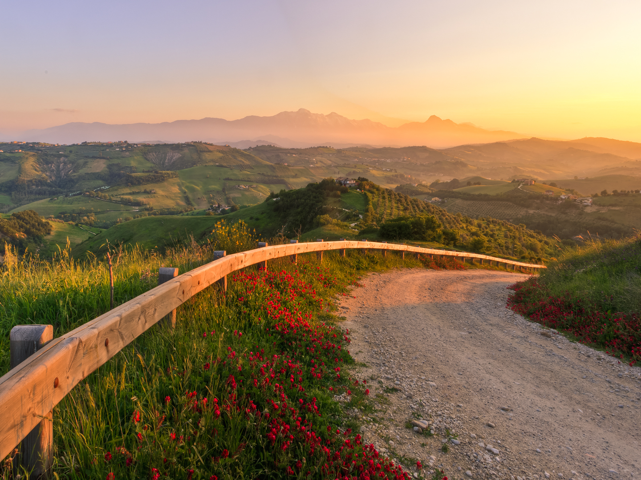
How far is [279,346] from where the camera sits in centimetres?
494

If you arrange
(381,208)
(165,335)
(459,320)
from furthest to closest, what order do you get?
(381,208), (459,320), (165,335)

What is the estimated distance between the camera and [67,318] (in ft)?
13.1

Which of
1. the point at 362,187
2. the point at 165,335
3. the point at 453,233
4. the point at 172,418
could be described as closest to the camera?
the point at 172,418

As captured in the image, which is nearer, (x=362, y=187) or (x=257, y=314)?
(x=257, y=314)

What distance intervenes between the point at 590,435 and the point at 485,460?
4.80ft

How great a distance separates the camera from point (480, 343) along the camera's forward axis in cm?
712

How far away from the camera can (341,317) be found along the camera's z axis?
24.0 feet

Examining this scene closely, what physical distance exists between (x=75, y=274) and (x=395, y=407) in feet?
16.2

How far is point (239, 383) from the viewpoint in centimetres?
346

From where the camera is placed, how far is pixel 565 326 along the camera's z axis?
8373 mm

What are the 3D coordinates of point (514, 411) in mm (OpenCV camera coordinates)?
(2280, 2061, 4600)

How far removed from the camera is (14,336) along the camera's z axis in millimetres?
2093

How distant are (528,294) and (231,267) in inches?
365

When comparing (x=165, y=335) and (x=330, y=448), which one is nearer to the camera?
(x=330, y=448)

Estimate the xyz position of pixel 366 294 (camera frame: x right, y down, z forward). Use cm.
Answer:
(116, 146, 971)

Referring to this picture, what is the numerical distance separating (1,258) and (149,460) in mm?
7256

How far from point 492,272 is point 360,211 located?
1570 inches

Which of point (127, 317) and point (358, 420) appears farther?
point (358, 420)

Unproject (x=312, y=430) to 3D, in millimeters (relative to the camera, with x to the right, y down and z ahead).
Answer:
(-90, 1806, 3404)

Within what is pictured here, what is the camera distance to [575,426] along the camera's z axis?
4.43 m

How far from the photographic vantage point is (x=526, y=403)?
4866 mm

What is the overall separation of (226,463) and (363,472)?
3.66ft
